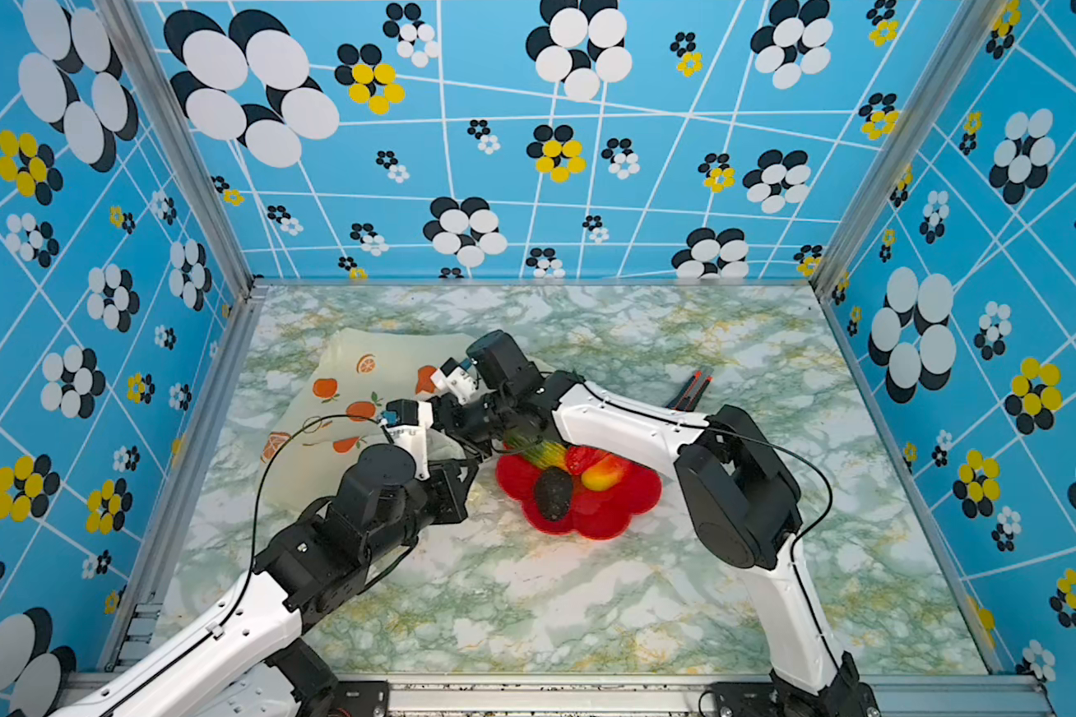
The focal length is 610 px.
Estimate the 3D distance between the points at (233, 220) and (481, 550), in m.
0.765
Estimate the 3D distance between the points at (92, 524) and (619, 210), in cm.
97.1
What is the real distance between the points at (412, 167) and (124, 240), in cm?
46.8
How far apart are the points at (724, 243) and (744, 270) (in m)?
0.085
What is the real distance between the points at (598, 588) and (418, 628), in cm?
25.6
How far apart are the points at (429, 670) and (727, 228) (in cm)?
92.8
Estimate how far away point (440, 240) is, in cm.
119.5
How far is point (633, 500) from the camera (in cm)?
90.8
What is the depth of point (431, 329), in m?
1.159
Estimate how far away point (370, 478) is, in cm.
56.2
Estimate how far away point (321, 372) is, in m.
1.015
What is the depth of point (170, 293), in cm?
102.7
